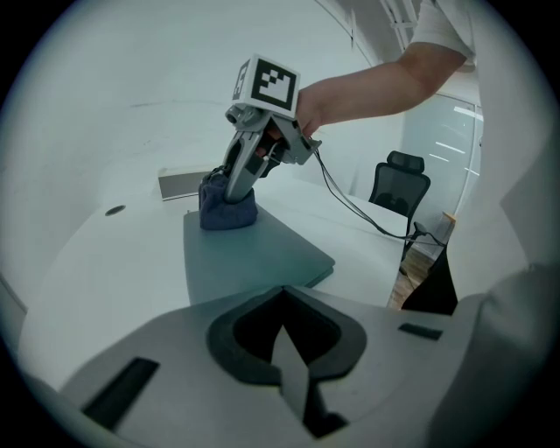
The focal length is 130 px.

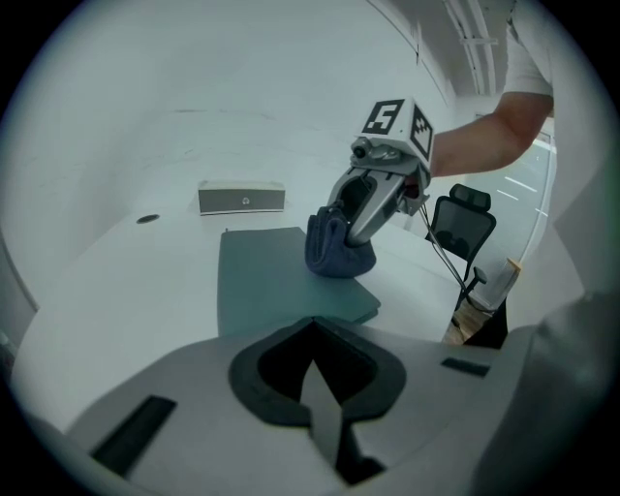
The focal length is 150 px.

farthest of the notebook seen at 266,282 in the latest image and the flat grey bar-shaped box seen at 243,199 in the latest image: The flat grey bar-shaped box
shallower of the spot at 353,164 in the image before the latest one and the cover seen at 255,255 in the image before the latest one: The cover seen at 255,255 in the image before the latest one
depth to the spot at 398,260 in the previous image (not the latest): 171 mm
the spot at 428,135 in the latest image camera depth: 119 mm
